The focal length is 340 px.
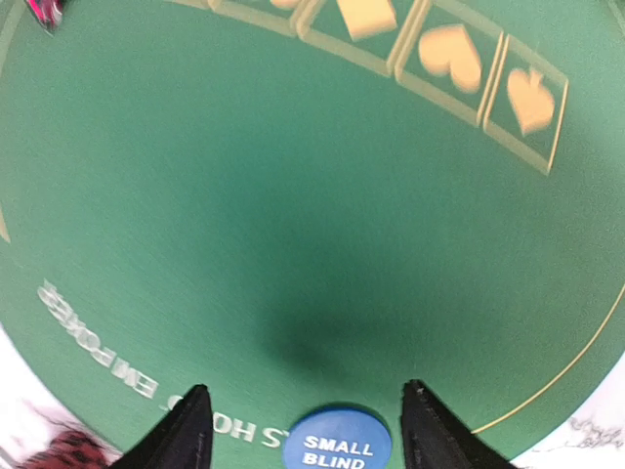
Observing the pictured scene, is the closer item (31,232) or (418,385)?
(418,385)

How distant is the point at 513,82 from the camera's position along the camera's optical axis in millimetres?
131

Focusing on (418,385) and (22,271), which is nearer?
(418,385)

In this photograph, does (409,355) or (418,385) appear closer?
(418,385)

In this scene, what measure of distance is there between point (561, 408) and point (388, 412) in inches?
4.34

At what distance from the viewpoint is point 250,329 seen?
13.0 centimetres

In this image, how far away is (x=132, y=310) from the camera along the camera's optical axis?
0.129 m

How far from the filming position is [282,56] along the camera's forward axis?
12.9cm

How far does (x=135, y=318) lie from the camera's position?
0.129 m

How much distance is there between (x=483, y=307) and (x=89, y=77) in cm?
21.2

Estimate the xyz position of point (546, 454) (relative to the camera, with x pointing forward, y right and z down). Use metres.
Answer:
(0.137, 0.148, 0.136)

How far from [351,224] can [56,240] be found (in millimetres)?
134

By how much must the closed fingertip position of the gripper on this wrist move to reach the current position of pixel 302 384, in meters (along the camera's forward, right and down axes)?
(0.037, -0.002, 0.012)

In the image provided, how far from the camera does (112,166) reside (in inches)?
5.06

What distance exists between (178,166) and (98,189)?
0.040 m

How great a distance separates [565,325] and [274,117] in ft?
0.573

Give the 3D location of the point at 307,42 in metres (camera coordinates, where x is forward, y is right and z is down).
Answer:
(0.129, 0.001, -0.081)

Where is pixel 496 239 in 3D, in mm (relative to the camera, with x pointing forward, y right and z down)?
(132, 84, 3)

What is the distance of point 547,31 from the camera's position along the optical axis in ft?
0.431

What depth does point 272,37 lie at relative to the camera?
12.9 cm

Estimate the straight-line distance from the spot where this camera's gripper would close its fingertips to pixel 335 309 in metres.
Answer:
0.044

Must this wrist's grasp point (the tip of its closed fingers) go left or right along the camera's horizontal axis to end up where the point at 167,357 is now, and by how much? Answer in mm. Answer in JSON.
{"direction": "left", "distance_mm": 60}

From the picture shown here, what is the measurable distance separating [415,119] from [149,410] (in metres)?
0.175

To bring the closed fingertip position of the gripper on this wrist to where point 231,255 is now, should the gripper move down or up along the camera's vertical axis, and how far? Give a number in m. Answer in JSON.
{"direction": "up", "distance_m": 0.043}

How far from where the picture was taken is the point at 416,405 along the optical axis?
0.267 ft
